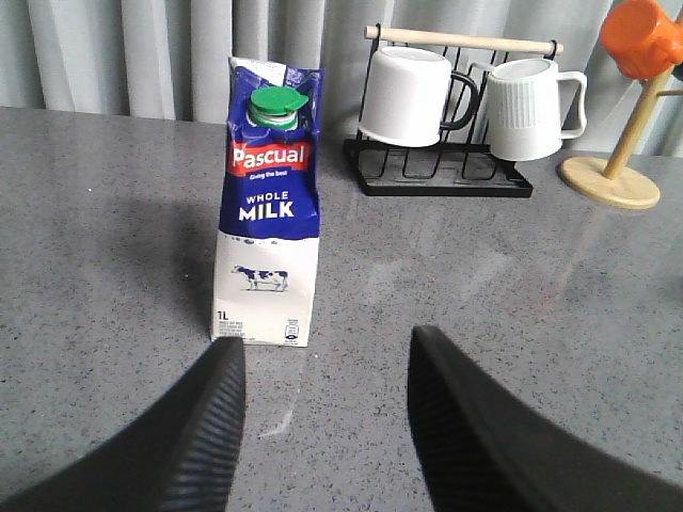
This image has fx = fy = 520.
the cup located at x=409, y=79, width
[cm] Approx. 12.4 cm.
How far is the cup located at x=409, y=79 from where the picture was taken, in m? Approx. 0.540 m.
